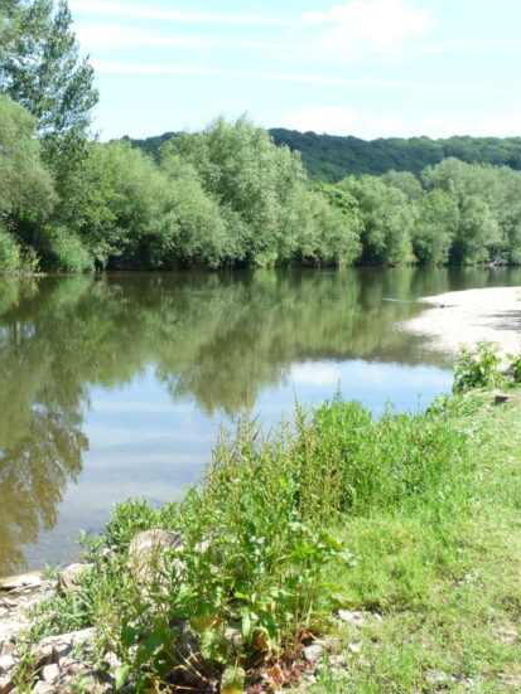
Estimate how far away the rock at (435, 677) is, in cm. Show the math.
Edges: (425, 677), (448, 676)
Real size ≈ 14.1 cm
Size in pixels = √((448 - 425)² + (677 - 676)²) = 23 px
Focal length ≈ 720 px
Distance from the camera = focal length × real size / size in pixels = 720 × 14.1 / 23 = 441.4 cm
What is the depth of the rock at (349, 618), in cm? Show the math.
Edges: (337, 617), (364, 619)
Real size ≈ 19.2 cm
Size in pixels = √((364 - 337)² + (619 - 617)²) = 27 px
Distance from the camera = focal length × real size / size in pixels = 720 × 19.2 / 27 = 512.0 cm
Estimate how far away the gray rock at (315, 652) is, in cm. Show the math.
Edges: (304, 658), (324, 647)
Real size ≈ 14.9 cm
Size in pixels = √((324 - 304)² + (658 - 647)²) = 23 px
Distance from the camera = focal length × real size / size in pixels = 720 × 14.9 / 23 = 466.4 cm
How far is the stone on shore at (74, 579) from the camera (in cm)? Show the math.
Edges: (57, 574), (87, 574)
Real size ≈ 28.8 cm
Size in pixels = 87 - 57 = 30 px
Distance from the camera = focal length × real size / size in pixels = 720 × 28.8 / 30 = 691.2 cm
